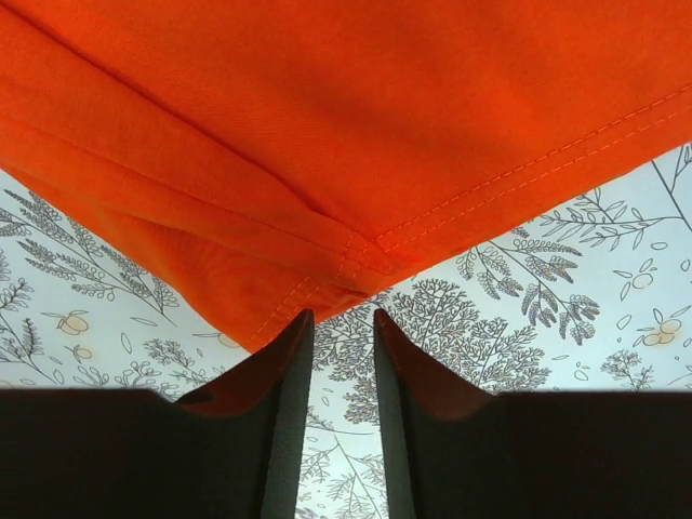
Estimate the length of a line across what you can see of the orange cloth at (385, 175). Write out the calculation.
True span: about 19.1 cm
Opposite edges: (14, 175), (615, 175)
Span in the image = 615 - 14 = 601 px
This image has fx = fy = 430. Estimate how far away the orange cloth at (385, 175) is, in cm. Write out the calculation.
Distance = focal length * true span / span in the image = 430 * 19.1 / 601 = 13.7 cm
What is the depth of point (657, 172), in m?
0.141
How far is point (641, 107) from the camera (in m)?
0.125
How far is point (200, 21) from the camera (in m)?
0.109
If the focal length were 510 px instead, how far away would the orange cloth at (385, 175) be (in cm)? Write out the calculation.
Distance = focal length * true span / span in the image = 510 * 19.1 / 601 = 16.2 cm
